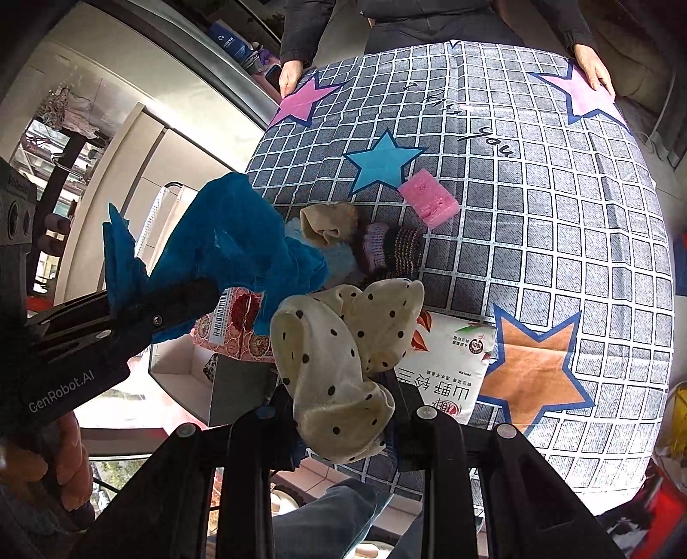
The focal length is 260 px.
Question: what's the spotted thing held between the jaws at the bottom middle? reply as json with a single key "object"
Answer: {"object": "cream fabric item with black polka dots"}

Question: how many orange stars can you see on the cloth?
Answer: just one

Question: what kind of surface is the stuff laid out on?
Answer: it's on a grey and white checked cloth printed with big colourful stars.

Question: Seen from the camera, which is farther off, the cream polka-dot scrunchie at (339, 344) or the point at (446, 366)?
Answer: point at (446, 366)

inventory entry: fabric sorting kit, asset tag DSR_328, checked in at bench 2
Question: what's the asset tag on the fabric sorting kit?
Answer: DSR_328

